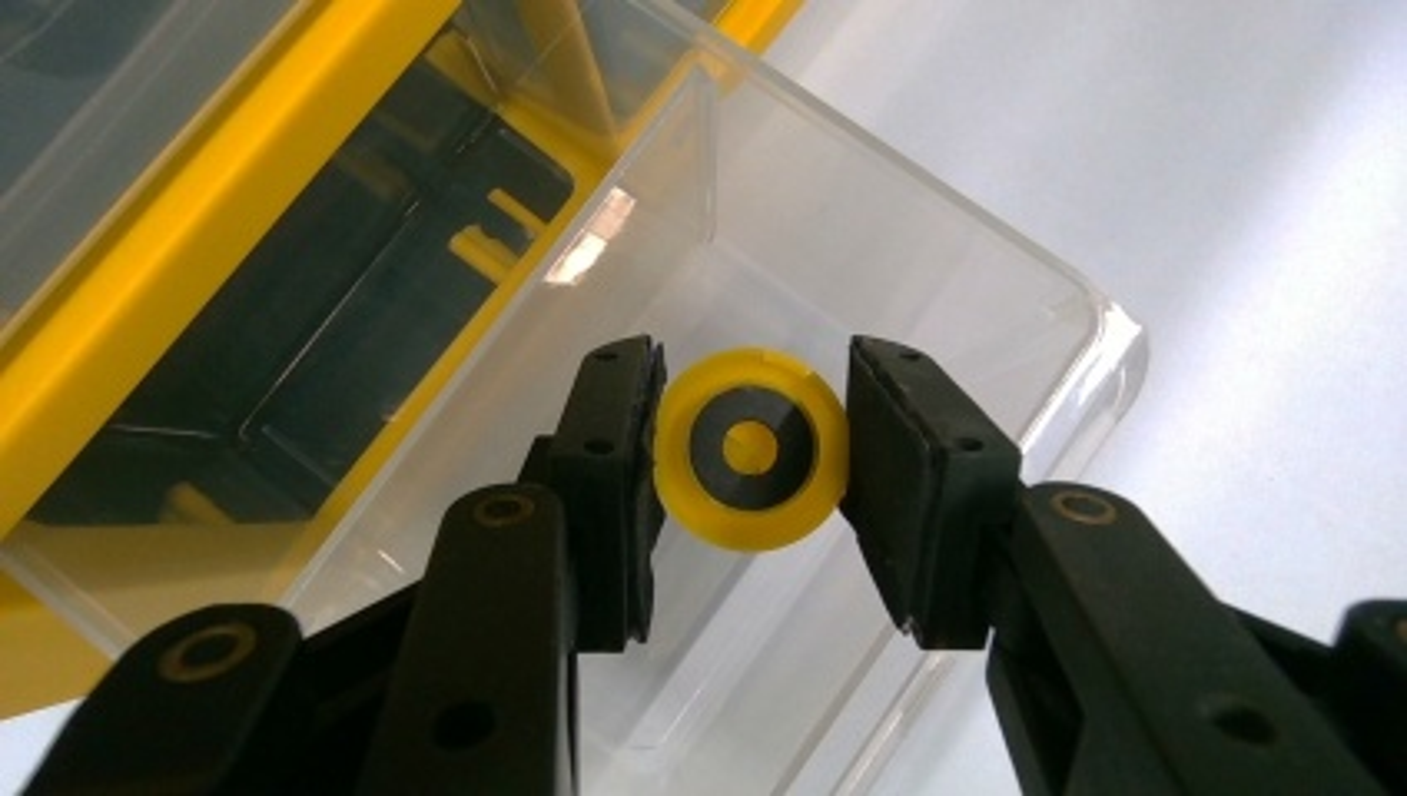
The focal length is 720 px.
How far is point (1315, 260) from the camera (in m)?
0.200
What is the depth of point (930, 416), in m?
0.081
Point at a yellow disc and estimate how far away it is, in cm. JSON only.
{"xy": [748, 422], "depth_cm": 9.2}
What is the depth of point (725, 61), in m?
0.107
